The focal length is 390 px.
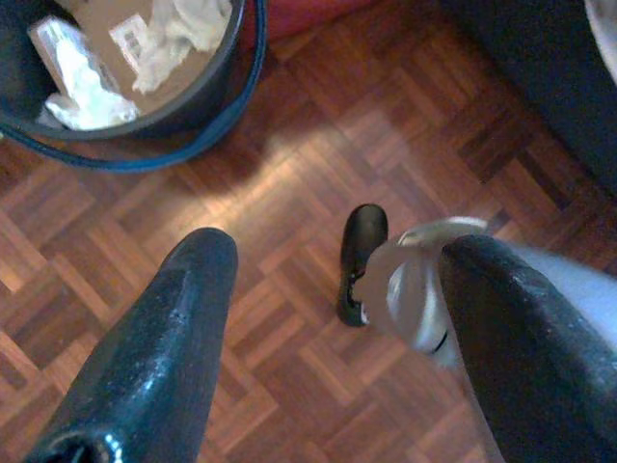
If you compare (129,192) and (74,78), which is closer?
(74,78)

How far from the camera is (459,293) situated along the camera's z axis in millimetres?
93

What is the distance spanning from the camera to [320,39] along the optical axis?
642mm

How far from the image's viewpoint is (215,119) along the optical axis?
48.4cm

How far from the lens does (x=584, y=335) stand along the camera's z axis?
60 millimetres

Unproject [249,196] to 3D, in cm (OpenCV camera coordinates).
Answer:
(-9.6, -5.5, 63.6)

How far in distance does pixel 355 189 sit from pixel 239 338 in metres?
0.31

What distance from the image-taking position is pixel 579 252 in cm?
65.1

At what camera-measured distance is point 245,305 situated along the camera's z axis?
0.63 meters

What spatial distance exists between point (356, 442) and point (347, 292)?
255 mm

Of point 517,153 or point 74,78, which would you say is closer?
point 74,78

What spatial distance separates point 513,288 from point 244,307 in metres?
0.59

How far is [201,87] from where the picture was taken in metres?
0.36

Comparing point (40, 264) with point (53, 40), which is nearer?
point (53, 40)

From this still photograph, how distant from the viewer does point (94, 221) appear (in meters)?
0.63

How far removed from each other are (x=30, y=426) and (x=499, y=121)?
3.001ft

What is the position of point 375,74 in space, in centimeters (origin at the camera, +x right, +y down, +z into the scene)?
(11.3, -26.0, 64.7)

